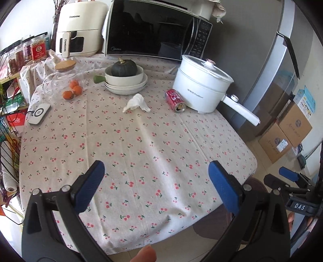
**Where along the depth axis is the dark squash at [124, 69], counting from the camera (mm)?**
394 mm

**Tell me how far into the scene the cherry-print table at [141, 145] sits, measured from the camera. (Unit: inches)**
12.4 in

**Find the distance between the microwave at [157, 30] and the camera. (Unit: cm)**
38.8 cm

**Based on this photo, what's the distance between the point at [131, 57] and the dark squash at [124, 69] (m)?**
0.134 m

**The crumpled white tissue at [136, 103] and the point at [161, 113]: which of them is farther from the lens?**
the point at [161, 113]

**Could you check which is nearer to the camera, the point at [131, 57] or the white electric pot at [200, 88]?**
the white electric pot at [200, 88]

